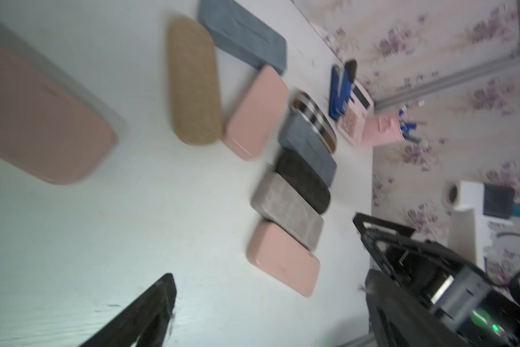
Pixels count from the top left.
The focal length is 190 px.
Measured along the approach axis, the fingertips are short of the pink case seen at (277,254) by 6.5 inches.
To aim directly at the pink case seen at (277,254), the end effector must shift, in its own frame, down.
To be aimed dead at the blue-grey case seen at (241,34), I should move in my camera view up.
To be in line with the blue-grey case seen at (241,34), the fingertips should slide 2.1 inches to the left.
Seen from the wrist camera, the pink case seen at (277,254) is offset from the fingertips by 0.2 inches to the right.
